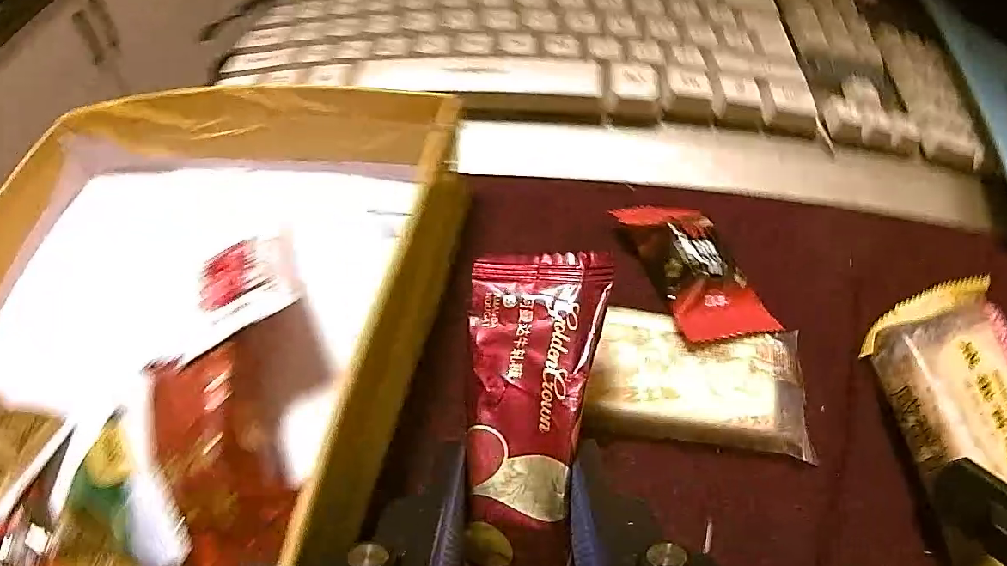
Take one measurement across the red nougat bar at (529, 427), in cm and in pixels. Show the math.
Real size: about 2.5 cm
Edges: (466, 421), (579, 432)
Size in the image = sqrt((579 - 466)^2 + (432 - 421)^2) = 114 px
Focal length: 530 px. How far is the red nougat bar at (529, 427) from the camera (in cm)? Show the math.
Distance = focal length * real size / size in the image = 530 * 2.5 / 114 = 11.6 cm
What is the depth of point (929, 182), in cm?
19.9
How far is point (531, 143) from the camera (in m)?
0.21
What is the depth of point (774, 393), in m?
0.14
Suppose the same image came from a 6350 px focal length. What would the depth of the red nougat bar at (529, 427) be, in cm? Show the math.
Distance = focal length * real size / size in the image = 6350 * 2.5 / 114 = 139.3 cm
